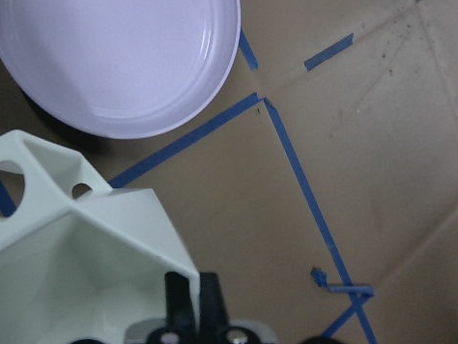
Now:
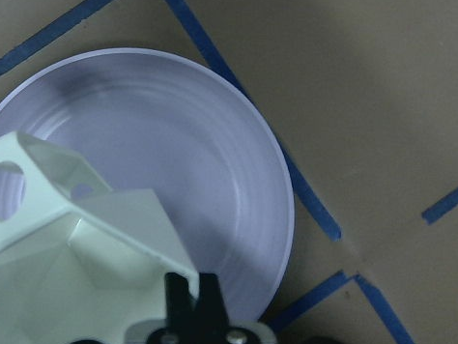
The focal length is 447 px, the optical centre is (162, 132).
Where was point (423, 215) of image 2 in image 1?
[304, 63]
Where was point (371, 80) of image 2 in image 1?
out of view
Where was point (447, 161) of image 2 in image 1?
[320, 31]
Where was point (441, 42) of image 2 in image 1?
out of view
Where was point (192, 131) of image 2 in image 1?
out of view
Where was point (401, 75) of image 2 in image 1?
out of view
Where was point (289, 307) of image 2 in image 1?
[220, 114]
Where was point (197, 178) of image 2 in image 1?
out of view
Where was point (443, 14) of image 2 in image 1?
out of view
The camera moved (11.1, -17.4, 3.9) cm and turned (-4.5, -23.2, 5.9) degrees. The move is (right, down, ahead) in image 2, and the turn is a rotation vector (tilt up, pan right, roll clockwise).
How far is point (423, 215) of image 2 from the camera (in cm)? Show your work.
Same point in image 1: (304, 63)
Lens distortion: small
With the camera's turn undone = (304, 63) rotated by (4.5, 23.2, -5.9) degrees = (540, -26)
Parallax in y = -26 - 215 = -241 px
Pixels from centre = -26 - 132 = -158 px
Depth = (focal length * move down - pixels from centre * move ahead) / parallax = (447 * (-17.4) - (-158) * 3.9) / (-241) = (-7777.8 - (-616.2)) / (-241) = -7161.6 / (-241) = 29.7 cm
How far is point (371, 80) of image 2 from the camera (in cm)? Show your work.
Same point in image 1: out of view, so can't triangulate
Depth ~ 29.3 cm
